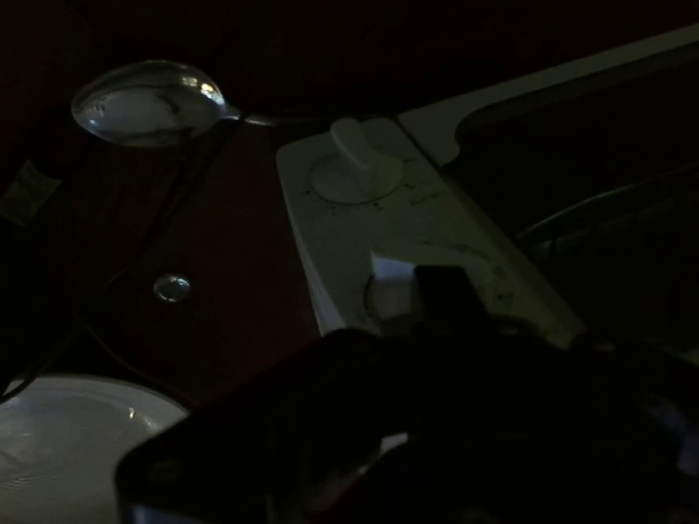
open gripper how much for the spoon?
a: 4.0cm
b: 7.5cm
a

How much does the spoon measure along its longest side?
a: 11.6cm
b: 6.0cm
b

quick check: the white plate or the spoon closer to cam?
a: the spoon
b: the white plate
a

